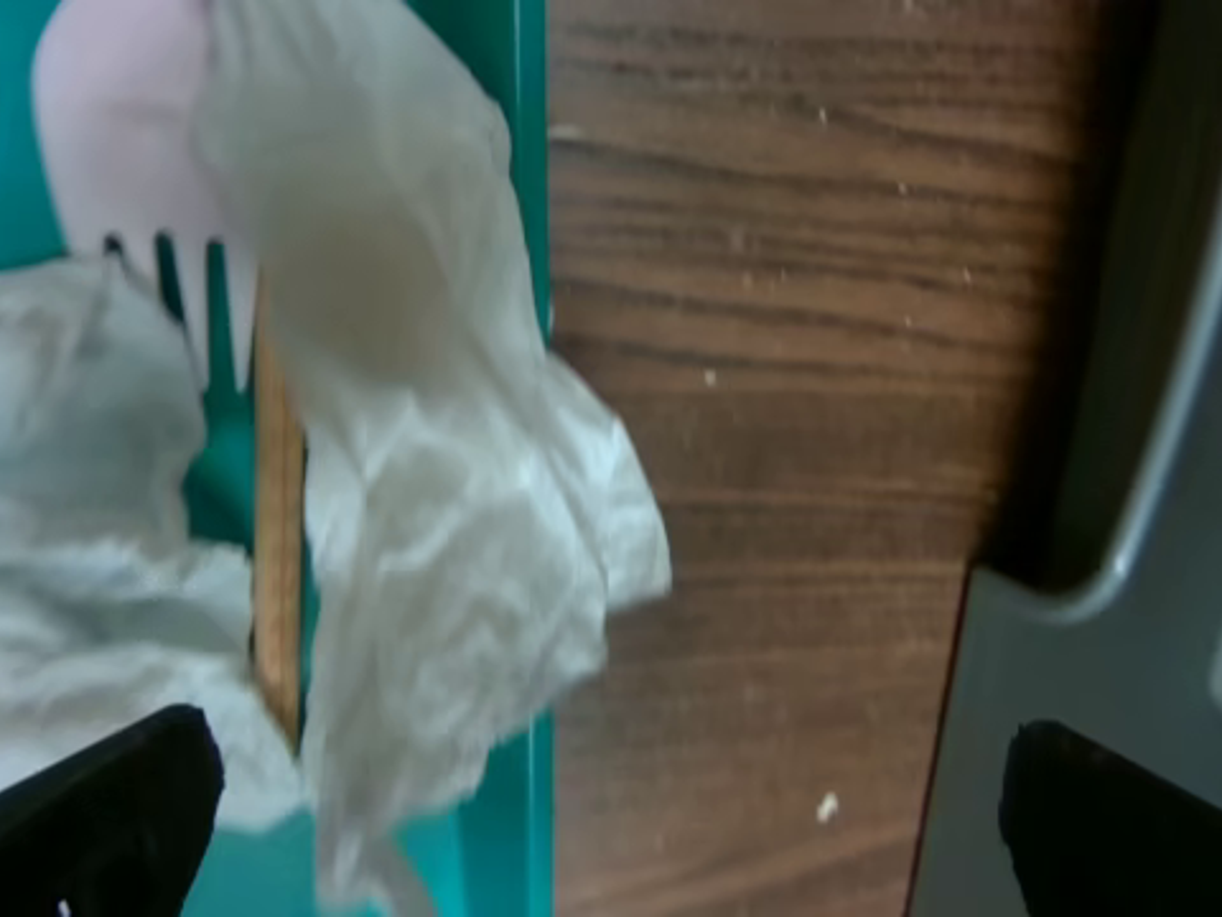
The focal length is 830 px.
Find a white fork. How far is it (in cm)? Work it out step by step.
Pixel: (123, 128)
Opposite edges: (48, 188), (203, 174)
Span in the image = √((203 - 48)² + (188 - 174)²) = 156 px
Real span ≈ 1.9 cm
Distance from the camera = focal length · real span / span in the image = 830 · 1.9 / 156 = 10.1 cm
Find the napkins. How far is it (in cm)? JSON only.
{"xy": [436, 434], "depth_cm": 10.8}
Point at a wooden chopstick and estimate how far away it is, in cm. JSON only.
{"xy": [273, 538], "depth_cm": 13.1}
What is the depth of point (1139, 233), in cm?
15.4
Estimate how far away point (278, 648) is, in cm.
13.6
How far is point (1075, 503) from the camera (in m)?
0.170
